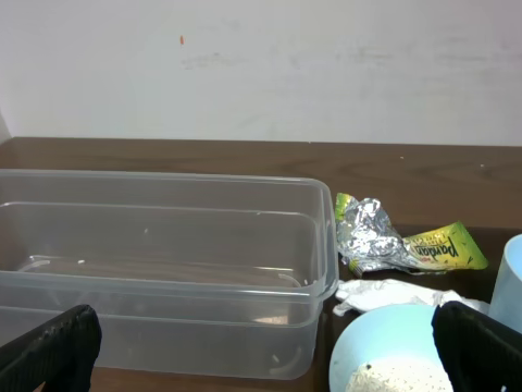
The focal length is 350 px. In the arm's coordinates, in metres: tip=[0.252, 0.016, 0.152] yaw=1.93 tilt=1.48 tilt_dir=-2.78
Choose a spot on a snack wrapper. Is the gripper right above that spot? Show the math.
Snack wrapper: at (400, 240)
Where the gripper would land: below the image
Offset right in the image ≈ 0.131 m
Offset up in the image ≈ 0.212 m
Image right, in the arm's axes = (cos(yaw), sin(yaw)) = (cos(1.93), sin(1.93)) = (-0.352, 0.936)
Image up, in the arm's axes = (-sin(yaw), cos(yaw)) = (-0.936, -0.352)
Move = offset right × image right + offset up × image up = 0.131 × (-0.352, 0.936) + 0.212 × (-0.936, -0.352) = (-0.245, 0.048) m
New position = tip + move = (0.252, 0.016) + (-0.245, 0.048) = (0.007, 0.064) m
Distance to move = √((-0.245)² + 0.048²) = 0.250 m
Lined up (within 0.02 m)? 0.250 ≥ 0.02, so no
